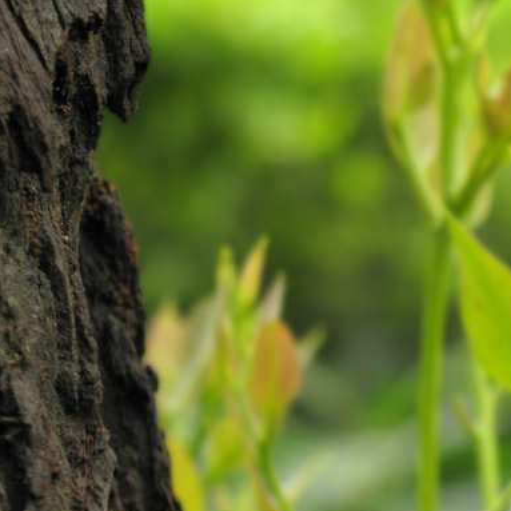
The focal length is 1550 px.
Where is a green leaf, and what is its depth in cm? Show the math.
Pixel: (408, 71)
Endpoints: (396, 151), (416, 0)
Size in pixels = √((416 − 396)² + (151 − 0)²) = 152 px
Real size ≈ 2.7 cm
Distance from the camera = focal length × real size ÷ size in pixels = 1550 × 2.7 ÷ 152 = 27.5 cm
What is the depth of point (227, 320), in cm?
26.4
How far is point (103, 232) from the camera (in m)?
0.23
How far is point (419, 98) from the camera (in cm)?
27.4
